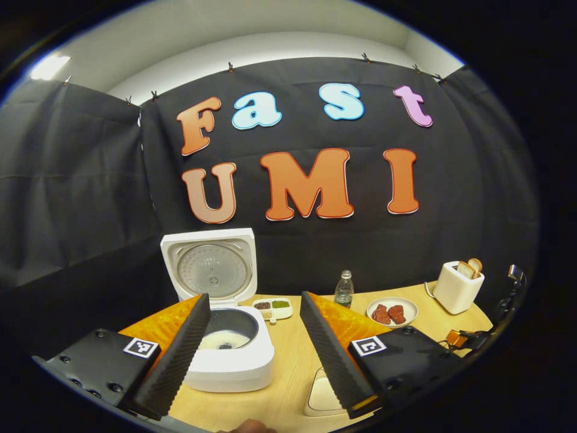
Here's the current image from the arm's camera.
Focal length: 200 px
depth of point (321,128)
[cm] 69.7
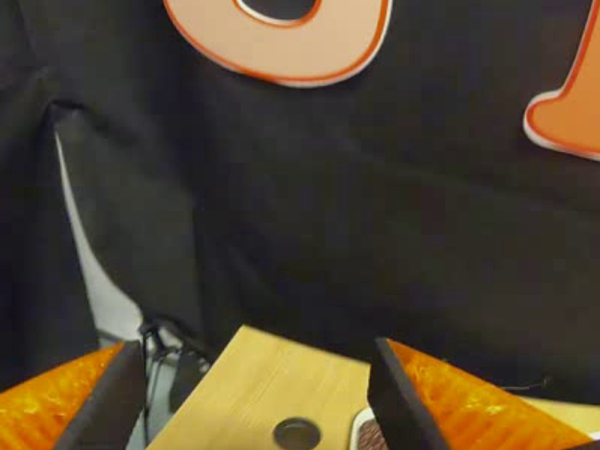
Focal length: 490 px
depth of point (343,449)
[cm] 52.8
